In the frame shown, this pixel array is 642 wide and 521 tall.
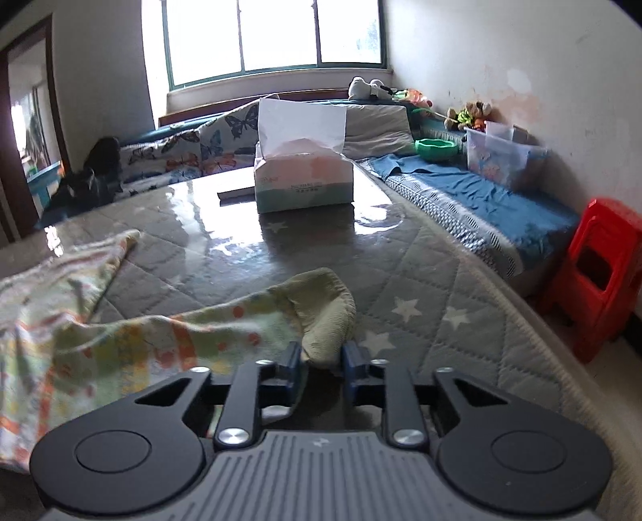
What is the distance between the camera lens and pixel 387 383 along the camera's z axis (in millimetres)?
81

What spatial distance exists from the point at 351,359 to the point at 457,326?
12.3 cm

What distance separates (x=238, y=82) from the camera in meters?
2.16

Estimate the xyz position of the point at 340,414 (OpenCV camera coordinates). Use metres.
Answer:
(0.010, 0.074, 0.150)

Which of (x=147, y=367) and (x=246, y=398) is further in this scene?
(x=147, y=367)

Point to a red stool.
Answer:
(602,273)

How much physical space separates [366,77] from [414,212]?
109.19 inches

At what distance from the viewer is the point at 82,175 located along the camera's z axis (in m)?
1.20

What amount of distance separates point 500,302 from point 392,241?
0.12 m

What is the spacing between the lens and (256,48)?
2131 mm

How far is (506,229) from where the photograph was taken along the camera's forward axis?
3.018 feet

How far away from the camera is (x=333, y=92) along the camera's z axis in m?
2.09

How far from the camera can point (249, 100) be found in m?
2.01

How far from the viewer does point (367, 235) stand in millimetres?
304

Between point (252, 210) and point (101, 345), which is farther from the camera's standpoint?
point (252, 210)

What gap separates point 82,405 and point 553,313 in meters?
1.43

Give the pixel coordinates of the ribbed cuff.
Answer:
[329, 317]

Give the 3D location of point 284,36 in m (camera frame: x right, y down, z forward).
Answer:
(-0.345, -2.268, 2.114)

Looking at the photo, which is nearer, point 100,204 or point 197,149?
point 100,204

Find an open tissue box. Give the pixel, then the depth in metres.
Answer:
[303, 180], 0.342 metres
